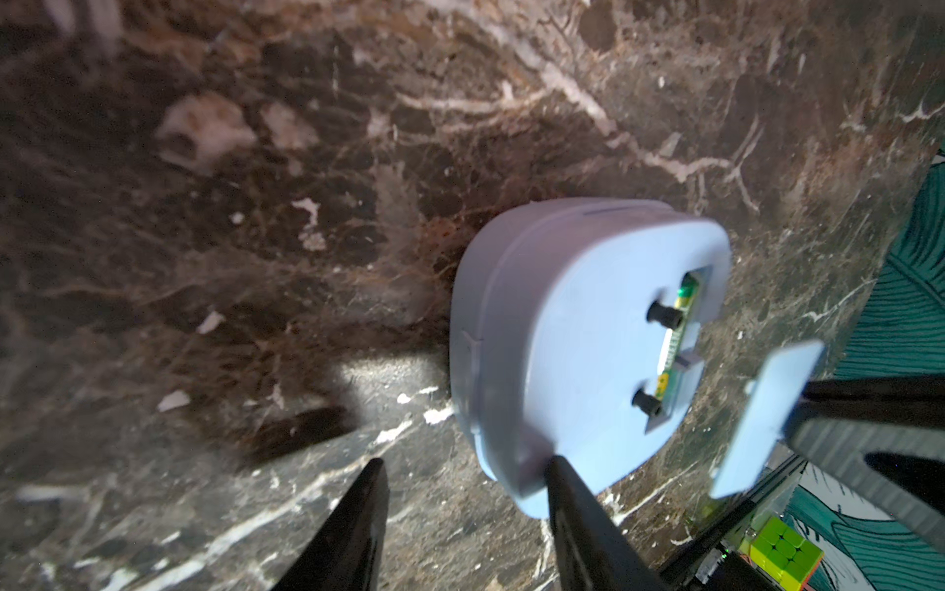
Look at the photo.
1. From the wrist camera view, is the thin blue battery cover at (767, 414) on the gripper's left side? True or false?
False.
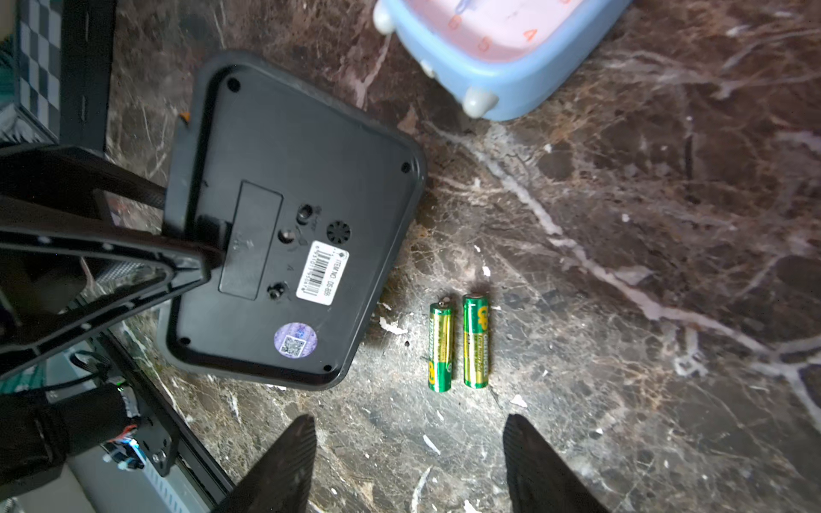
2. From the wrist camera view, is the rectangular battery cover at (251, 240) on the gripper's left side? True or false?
True.
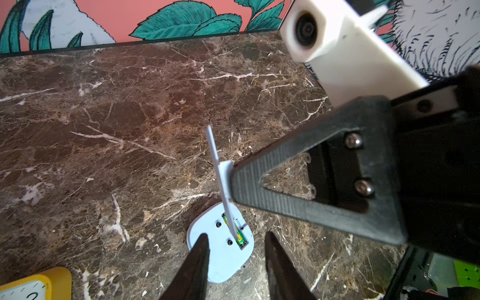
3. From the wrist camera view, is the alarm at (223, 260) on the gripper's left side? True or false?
True.
